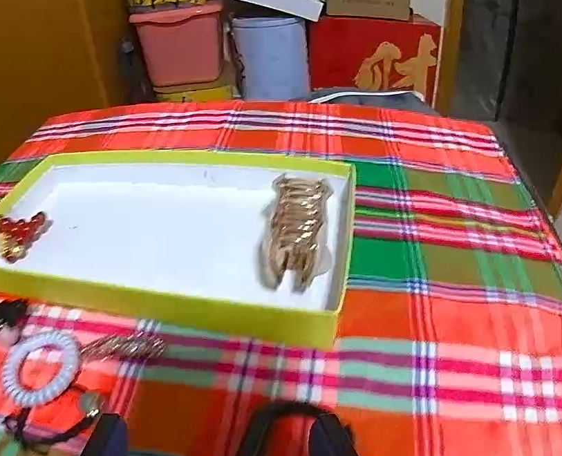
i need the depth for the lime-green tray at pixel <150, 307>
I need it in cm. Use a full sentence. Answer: The lime-green tray at pixel <150, 307> lies at roughly 23.4 centimeters from the camera.
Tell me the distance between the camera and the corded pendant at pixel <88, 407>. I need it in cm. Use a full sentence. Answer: The distance between the camera and the corded pendant at pixel <88, 407> comes out to 19.4 centimeters.
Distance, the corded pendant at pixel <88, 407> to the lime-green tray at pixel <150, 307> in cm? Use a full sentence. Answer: A straight line from the corded pendant at pixel <88, 407> to the lime-green tray at pixel <150, 307> would be 6.8 centimeters long.
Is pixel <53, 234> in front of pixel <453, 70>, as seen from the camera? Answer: yep
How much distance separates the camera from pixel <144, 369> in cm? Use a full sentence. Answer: The range from the camera to pixel <144, 369> is 21.9 centimeters.
